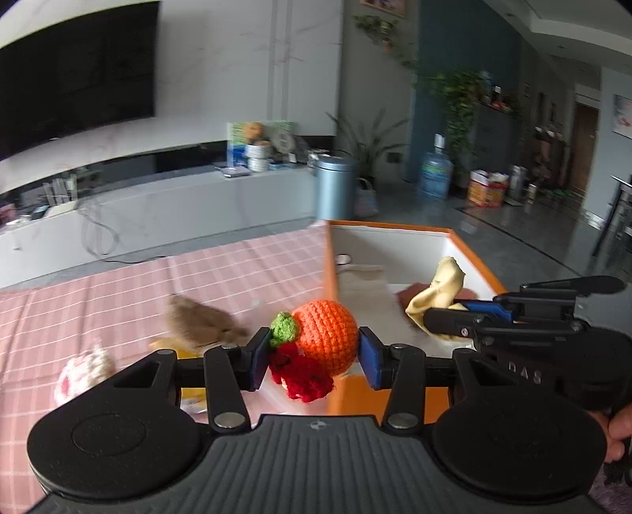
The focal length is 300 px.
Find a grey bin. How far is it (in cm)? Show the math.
Position in the image: (336, 186)
Opposite edges: (316, 188), (357, 187)
Size in the image = √((357 − 316)² + (188 − 187)²) = 41 px
Actual size ≈ 22.7 cm
Distance = focal length × actual size / size in the image = 300 × 22.7 / 41 = 166.1 cm
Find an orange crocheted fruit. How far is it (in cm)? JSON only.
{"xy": [326, 334], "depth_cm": 12.6}
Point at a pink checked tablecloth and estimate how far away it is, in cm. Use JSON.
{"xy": [119, 301], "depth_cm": 41.7}
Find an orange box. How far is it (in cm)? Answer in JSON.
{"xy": [395, 229], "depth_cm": 44.9}
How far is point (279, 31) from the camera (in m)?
1.368
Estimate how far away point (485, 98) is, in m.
2.223
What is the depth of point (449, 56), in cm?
201.5
